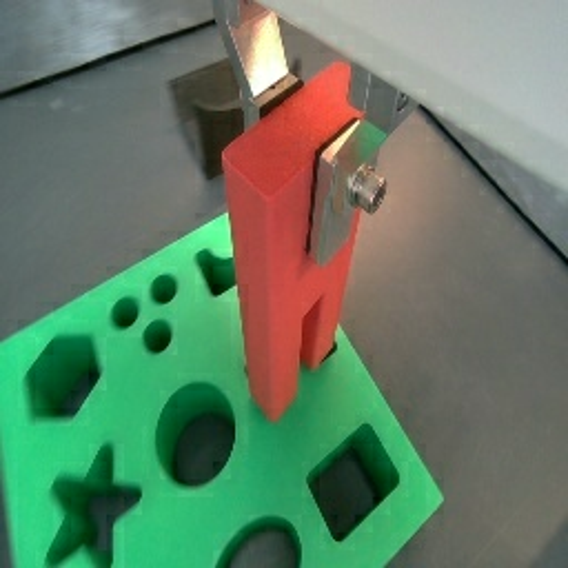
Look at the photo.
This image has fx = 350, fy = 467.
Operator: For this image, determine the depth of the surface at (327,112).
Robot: About 125 mm.
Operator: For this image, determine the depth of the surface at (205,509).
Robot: About 209 mm.
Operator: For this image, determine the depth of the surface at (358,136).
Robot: About 118 mm.
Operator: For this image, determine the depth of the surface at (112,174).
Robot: About 395 mm.
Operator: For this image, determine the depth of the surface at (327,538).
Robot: About 204 mm.
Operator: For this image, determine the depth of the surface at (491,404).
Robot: About 291 mm.
